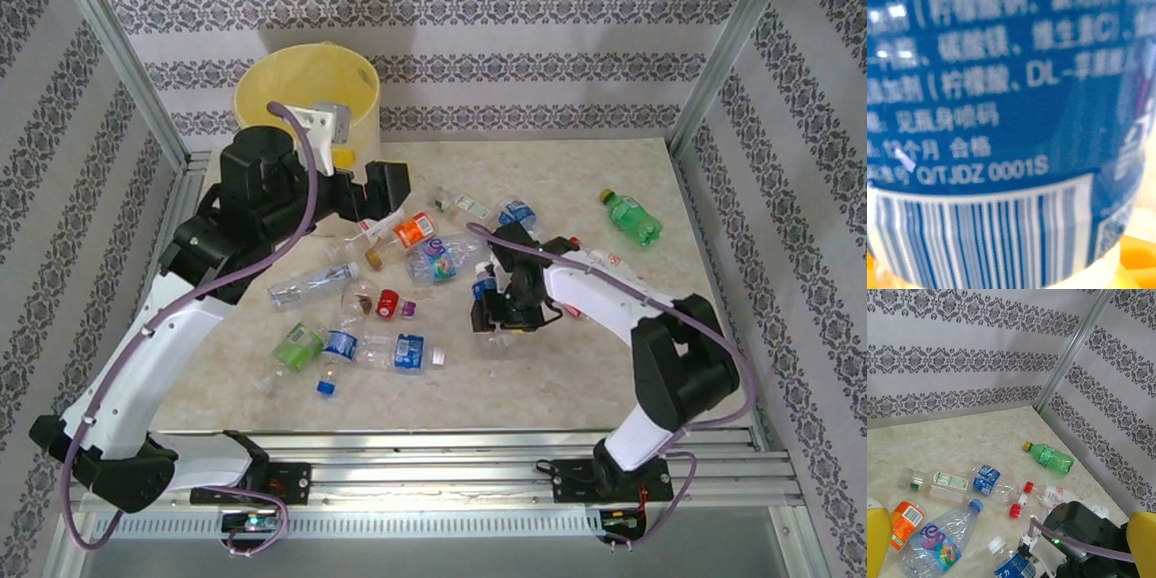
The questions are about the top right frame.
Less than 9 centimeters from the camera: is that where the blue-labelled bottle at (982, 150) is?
yes
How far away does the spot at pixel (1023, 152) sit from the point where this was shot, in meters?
Close to 0.050 meters.
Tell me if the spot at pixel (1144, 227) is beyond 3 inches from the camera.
yes
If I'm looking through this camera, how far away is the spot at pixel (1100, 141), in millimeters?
Approximately 56 millimeters.
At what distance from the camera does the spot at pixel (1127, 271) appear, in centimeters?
I'd estimate 6.1 centimeters.
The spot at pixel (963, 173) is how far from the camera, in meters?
It's roughly 0.049 meters from the lens.
